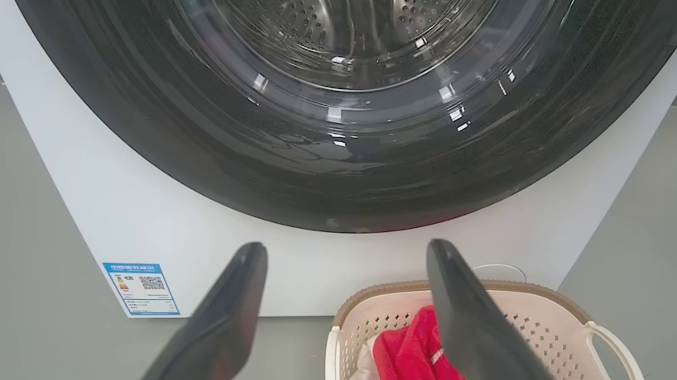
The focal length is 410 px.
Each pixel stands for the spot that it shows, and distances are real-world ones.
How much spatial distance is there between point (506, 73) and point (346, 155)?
6.02 inches

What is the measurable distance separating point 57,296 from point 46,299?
0.61 inches

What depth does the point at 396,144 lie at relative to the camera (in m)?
0.36

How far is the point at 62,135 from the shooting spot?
365 millimetres

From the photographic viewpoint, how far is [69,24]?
0.27 meters

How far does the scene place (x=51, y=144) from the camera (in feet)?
1.22

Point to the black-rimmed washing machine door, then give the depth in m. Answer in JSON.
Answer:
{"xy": [346, 171], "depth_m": 0.363}

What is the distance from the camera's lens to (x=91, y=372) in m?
0.51

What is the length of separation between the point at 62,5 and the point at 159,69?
0.07 metres

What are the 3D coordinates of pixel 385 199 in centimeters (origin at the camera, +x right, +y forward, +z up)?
(4.4, 37.2, -0.9)

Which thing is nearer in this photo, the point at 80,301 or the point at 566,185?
the point at 566,185

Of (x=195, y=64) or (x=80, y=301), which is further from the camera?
(x=80, y=301)

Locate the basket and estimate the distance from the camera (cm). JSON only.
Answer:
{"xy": [560, 337], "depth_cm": 44.5}

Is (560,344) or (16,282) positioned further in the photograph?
(16,282)

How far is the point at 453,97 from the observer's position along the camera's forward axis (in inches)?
14.13

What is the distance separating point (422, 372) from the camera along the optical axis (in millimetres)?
407

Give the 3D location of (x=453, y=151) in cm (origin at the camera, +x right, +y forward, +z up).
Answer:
(10.2, 35.2, 3.3)

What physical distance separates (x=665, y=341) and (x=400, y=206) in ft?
1.63

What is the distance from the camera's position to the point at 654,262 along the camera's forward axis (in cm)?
67.9
